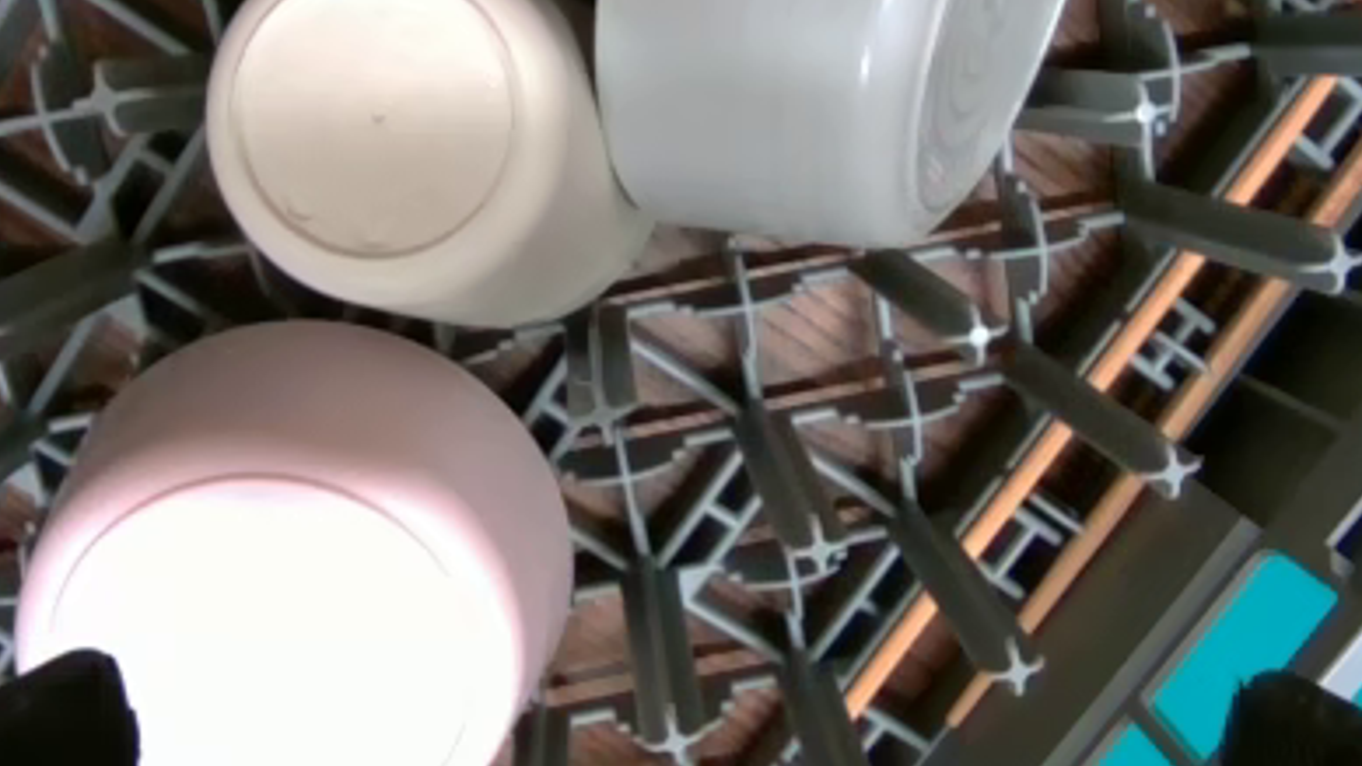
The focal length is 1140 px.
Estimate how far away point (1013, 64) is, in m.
0.207
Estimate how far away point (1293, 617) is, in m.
0.347
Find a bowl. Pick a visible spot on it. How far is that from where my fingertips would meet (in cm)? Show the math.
Where the fingertips would meet: pixel (671, 715), depth ≈ 9.5 cm
Bowl: pixel (292, 596), depth ≈ 21.4 cm
Ahead = object depth - fingertip depth = 21.4 - 9.5 = 11.9 cm
Right of the fingertips ≈ -7.3 cm
Down from the fingertips ≈ 2.0 cm
Straight-line distance = √(ahead² + right² + down²) = √(11.9² + (-7.3)² + 2.0²) = 14.1 cm
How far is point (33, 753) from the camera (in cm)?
8.1
